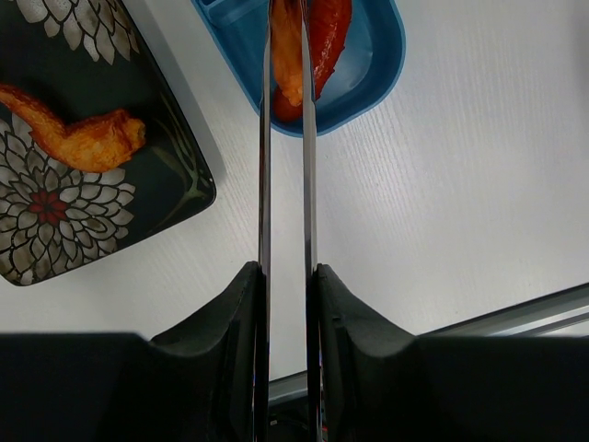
depth of the dark flowered plate located at x=138, y=198
27.7 cm
depth of the spot at x=157, y=67
23.0 cm
depth of the bright-blue lunch box located at x=372, y=78
24.5 cm
depth of the spot at x=288, y=261
31.7 cm
